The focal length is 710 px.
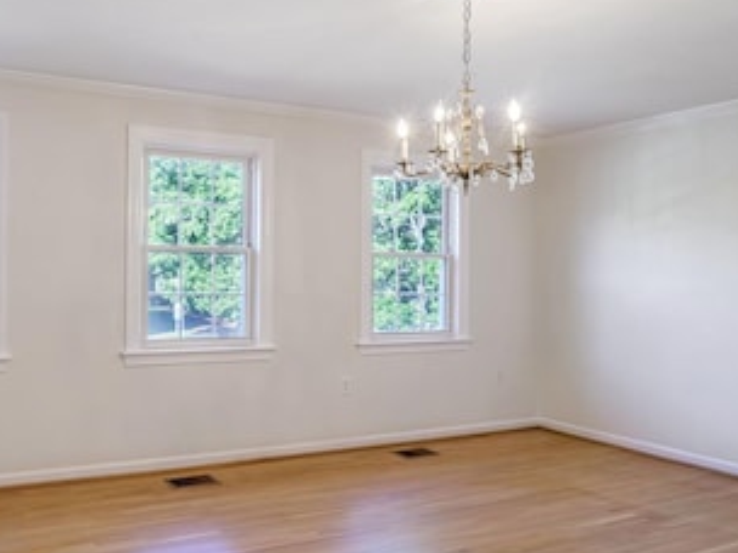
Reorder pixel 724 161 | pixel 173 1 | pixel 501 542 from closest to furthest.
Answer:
pixel 173 1 < pixel 501 542 < pixel 724 161

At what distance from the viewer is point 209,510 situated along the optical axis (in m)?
3.86

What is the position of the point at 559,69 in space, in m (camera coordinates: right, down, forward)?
(1.06, -1.20, 4.38)

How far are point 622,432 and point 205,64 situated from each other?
431cm

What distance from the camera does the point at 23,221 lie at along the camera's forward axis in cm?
400

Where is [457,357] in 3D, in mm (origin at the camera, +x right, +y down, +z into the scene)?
(677, 668, 6105)

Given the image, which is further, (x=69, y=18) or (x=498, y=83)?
(x=498, y=83)

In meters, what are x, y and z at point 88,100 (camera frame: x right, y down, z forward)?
(-1.79, -1.13, 4.24)

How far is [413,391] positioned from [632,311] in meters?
1.77

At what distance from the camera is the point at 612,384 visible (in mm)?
6119

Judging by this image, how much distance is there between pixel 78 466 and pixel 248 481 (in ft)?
3.55

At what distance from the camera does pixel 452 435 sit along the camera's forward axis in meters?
6.04

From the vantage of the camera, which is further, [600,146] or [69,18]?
[600,146]

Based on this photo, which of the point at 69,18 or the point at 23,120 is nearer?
the point at 69,18

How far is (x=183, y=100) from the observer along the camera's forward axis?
183 inches

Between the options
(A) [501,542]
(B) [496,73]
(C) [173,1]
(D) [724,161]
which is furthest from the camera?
(D) [724,161]

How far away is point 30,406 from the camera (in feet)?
13.2

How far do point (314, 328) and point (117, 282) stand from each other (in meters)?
1.54

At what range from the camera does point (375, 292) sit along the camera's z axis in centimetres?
568

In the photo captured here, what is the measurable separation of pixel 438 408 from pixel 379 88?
2667mm

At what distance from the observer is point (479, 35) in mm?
3722

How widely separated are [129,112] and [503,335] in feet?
12.1
